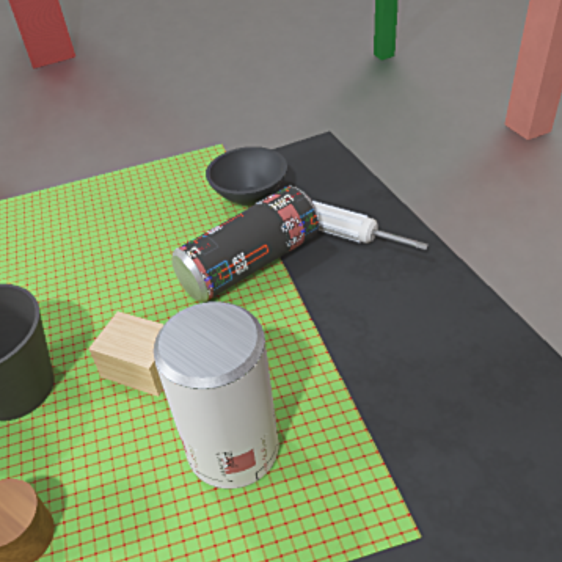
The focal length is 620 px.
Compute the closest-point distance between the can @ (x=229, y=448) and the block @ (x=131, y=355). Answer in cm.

About 4.5 cm

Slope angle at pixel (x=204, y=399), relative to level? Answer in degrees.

About 90°

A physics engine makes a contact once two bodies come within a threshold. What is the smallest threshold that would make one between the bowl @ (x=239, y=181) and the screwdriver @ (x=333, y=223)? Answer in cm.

About 3.4 cm

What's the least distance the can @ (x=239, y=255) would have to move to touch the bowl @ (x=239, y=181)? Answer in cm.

About 1.6 cm

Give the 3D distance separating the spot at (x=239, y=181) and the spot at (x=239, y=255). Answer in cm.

About 15.8 cm

